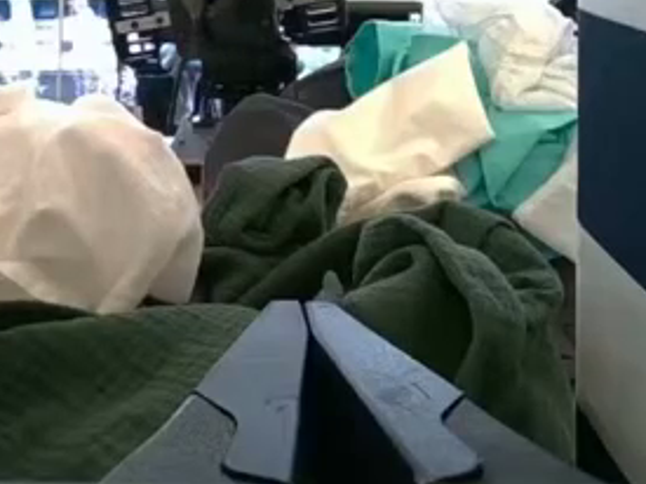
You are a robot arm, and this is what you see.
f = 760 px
- What is the depth value of the spot at pixel <15, 398>?
- About 23.6 centimeters
- Measure how far the spot at pixel <231, 447> and the spot at pixel <15, 398> are from each other.
- About 19.7 centimeters
- Camera-to-spot at pixel <315, 34> range?
- About 59.4 centimeters
- How big is the depth gap between the spot at pixel <640, 50> and the spot at pixel <499, 464>?
- About 11.7 centimeters
- Along the viewing direction, how far away is the spot at pixel <231, 447>?
- About 6.4 centimeters
- How big is the depth gap between the spot at pixel <5, 186> and the spot at pixel <644, 433>?
- About 9.0 centimeters
- The spot at pixel <644, 433> to the spot at pixel <640, 50>, how far?
- About 9.9 centimeters
- Please determine how far apart the spot at pixel <499, 464> and the spot at pixel <5, 186> are.
- About 28.4 centimeters
